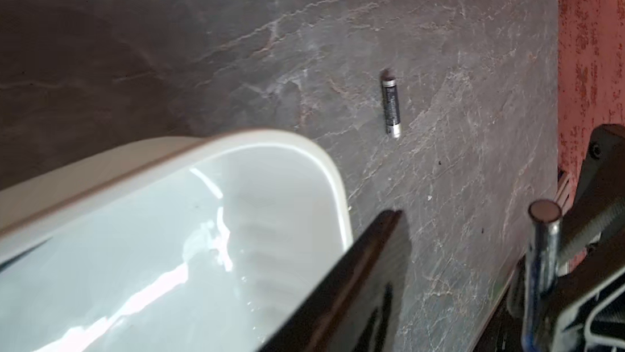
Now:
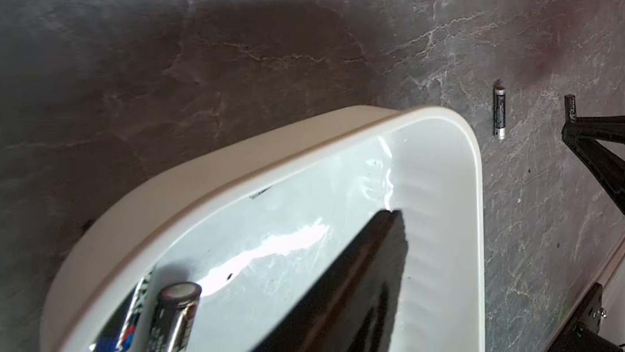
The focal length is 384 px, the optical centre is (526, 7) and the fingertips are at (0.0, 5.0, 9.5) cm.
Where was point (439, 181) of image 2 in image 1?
[292, 215]
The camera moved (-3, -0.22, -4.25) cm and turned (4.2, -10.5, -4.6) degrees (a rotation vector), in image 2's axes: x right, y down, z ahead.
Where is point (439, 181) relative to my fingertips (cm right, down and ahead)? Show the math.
Match in image 1: (292, 215)
Lens distortion: small
With the camera's turn undone = (292, 215) rotated by (-4.2, 10.5, 4.6) degrees = (357, 215)
Shift in x = 357 - 439 = -82 px
Pixels from centre = 357 - 526 = -169 px
Depth = (focal length · move right - pixels from centre · move ahead) / shift = (384 · (-3) - (-169) · (-4.25)) / (-82) = (-1152 - 718.25) / (-82) = -1870.25 / (-82) = 22.8 cm
Right of the camera ≈ -5.1 cm
Down from the camera ≈ 9.6 cm
From the fingertips = (right, down, depth) - fingertips = (-5.1, 9.6, 22.8) - (0.0, 5.0, 9.5) = (-5.1, 4.6, 13.3) cm
Between the fingers? no
